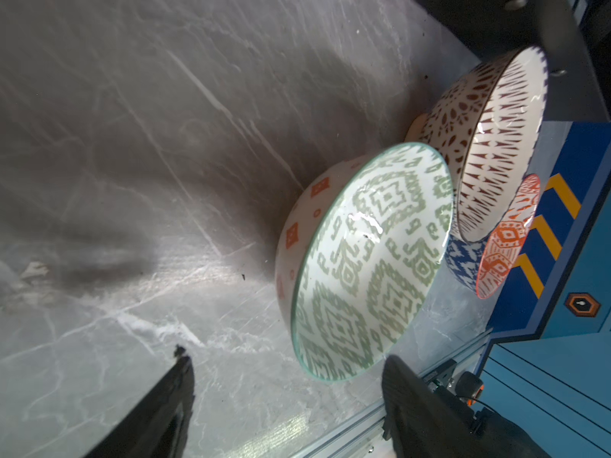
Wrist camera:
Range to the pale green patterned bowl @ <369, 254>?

Roughly 18.7 centimetres from the viewpoint.

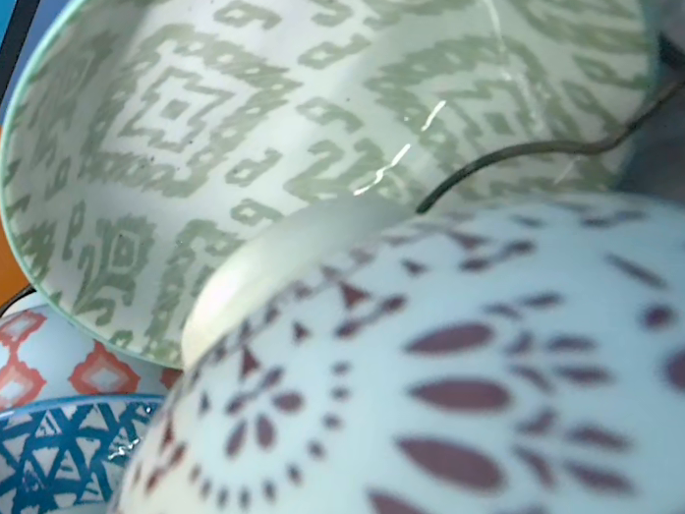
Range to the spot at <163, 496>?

Roughly 6.8 centimetres from the viewpoint.

